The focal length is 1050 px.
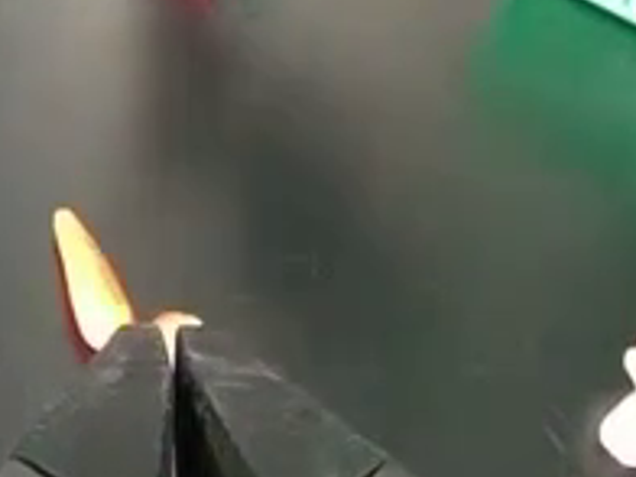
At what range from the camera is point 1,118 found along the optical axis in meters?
0.346

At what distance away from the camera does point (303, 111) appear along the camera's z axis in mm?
379

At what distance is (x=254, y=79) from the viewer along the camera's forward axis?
0.388m

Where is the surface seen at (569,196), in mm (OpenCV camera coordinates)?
(80, -14, 372)

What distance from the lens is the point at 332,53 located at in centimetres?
40.9

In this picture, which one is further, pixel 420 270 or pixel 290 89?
pixel 290 89

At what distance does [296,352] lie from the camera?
300mm

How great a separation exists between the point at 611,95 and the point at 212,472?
361mm

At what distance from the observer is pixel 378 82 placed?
40.0cm

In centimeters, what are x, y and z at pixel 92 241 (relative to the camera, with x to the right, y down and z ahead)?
(-6.6, 0.1, 30.3)

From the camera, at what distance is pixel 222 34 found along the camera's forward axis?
406 millimetres

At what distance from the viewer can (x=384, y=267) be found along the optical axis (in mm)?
330

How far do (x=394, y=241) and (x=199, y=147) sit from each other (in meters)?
0.071

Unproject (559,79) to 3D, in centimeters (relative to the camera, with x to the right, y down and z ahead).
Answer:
(8.8, -6.0, 42.1)

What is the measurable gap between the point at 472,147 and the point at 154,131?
11.0 centimetres

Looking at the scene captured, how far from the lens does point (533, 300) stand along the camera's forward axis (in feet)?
1.091

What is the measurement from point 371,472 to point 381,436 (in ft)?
0.696

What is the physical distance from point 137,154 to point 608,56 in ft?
0.645

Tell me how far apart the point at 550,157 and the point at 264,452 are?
321 mm
